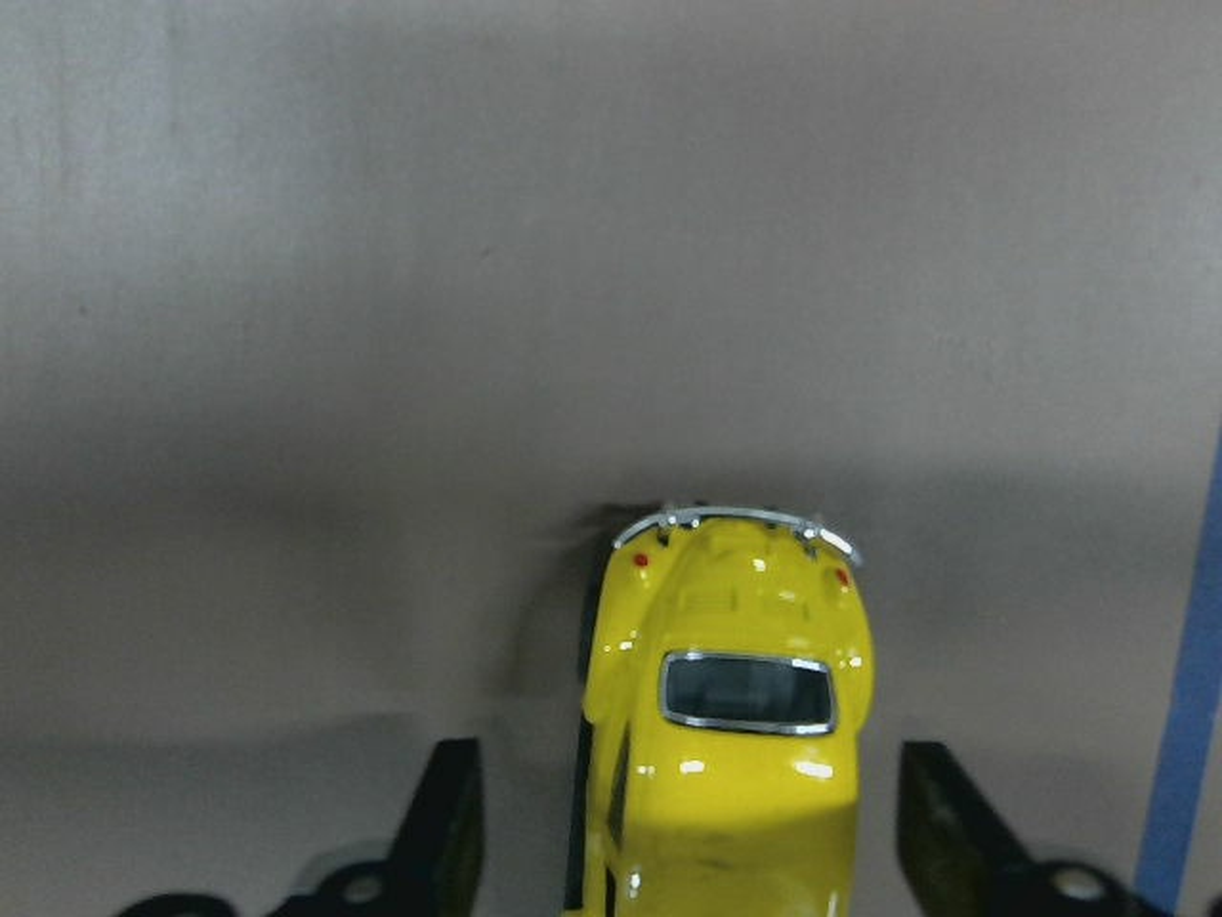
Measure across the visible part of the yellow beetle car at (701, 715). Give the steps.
Actual size ≈ 4.2 cm
Edge pixels: (582, 704), (858, 730)
Size in pixels = √((858 - 582)² + (730 - 704)²) = 277 px
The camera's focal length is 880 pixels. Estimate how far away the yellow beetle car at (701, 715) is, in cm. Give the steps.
Depth = focal length · actual size / size in pixels = 880 · 4.2 / 277 = 13.3 cm
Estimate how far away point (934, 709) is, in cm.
16.9
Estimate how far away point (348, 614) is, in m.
0.161
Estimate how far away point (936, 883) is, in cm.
13.8
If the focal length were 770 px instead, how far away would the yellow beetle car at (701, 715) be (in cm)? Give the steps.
Depth = focal length · actual size / size in pixels = 770 · 4.2 / 277 = 11.7 cm
